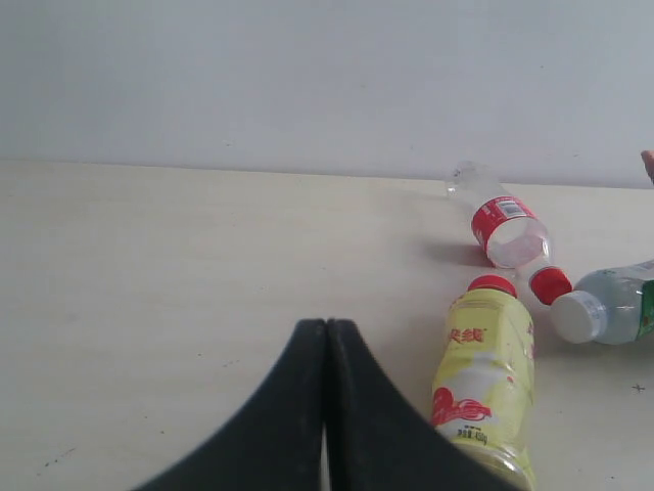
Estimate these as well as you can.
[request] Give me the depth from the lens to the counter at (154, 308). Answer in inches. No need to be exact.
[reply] 17
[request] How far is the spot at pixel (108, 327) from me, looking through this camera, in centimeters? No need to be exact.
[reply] 40
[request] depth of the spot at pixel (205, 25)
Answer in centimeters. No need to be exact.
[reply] 58
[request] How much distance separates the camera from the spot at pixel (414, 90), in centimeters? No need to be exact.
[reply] 66
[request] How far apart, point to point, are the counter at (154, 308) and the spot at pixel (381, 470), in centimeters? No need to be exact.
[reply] 39
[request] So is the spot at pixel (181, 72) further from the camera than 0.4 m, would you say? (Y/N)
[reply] Y.
